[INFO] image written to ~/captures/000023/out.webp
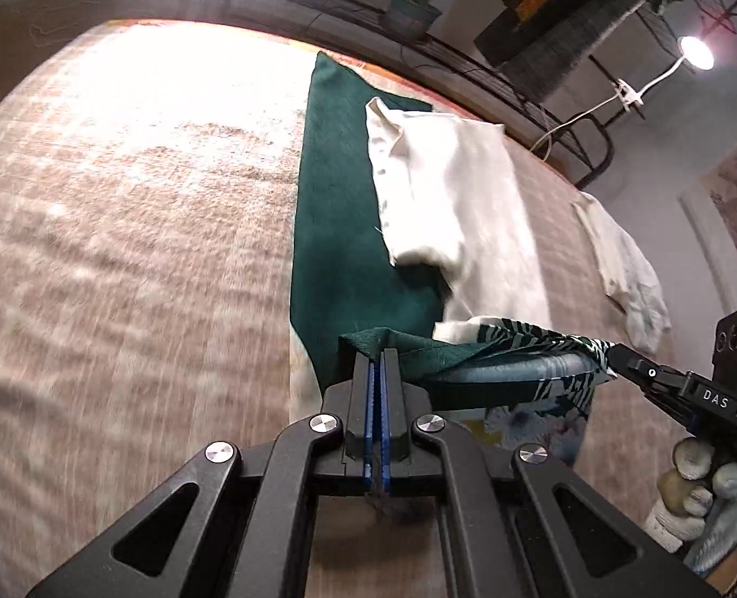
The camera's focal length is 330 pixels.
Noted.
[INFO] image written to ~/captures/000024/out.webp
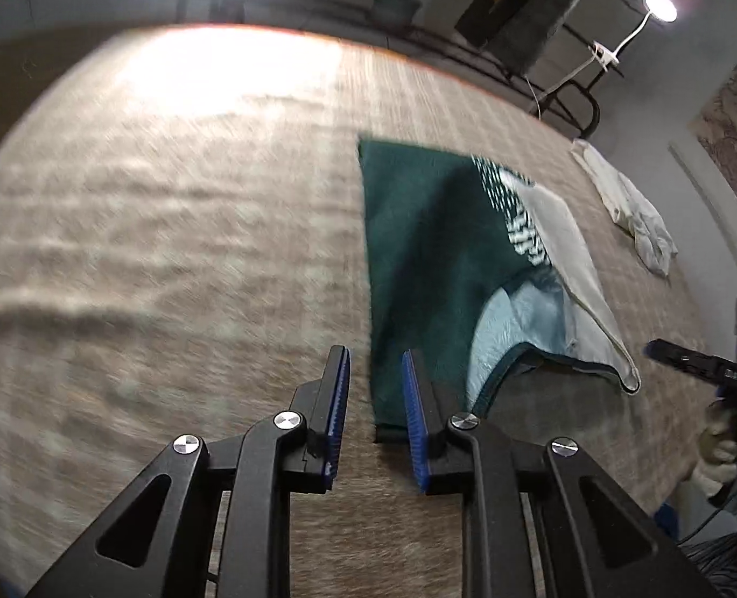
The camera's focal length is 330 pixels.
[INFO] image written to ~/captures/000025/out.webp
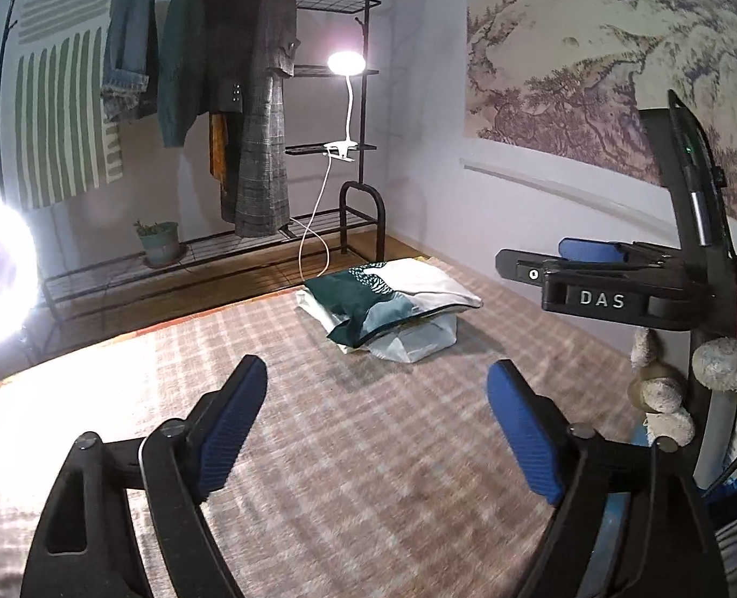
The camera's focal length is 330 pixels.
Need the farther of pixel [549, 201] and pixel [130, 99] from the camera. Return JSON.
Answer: {"value": "pixel [549, 201]"}
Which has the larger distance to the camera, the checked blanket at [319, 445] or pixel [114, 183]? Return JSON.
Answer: {"value": "pixel [114, 183]"}
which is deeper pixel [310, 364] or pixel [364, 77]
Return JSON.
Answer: {"value": "pixel [364, 77]"}
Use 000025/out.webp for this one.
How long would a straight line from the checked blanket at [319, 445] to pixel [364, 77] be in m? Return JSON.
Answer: {"value_m": 1.211}
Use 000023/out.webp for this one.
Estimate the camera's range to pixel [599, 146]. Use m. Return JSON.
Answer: {"value_m": 1.250}
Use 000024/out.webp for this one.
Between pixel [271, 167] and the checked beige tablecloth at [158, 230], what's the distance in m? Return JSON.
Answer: {"value_m": 0.094}
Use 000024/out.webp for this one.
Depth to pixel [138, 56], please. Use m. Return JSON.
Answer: {"value_m": 0.237}
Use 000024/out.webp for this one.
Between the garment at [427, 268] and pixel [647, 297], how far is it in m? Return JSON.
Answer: {"value_m": 0.384}
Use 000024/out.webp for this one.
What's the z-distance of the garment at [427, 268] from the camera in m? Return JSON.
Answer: {"value_m": 0.205}
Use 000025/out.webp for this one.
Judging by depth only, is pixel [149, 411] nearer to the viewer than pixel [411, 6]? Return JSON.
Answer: {"value": true}
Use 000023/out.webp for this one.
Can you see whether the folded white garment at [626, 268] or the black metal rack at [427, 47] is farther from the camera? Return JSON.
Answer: {"value": "black metal rack"}
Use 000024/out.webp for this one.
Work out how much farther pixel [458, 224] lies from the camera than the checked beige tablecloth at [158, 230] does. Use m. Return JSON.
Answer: {"value_m": 0.054}
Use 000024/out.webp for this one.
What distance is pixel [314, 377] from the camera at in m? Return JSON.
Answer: {"value_m": 0.164}
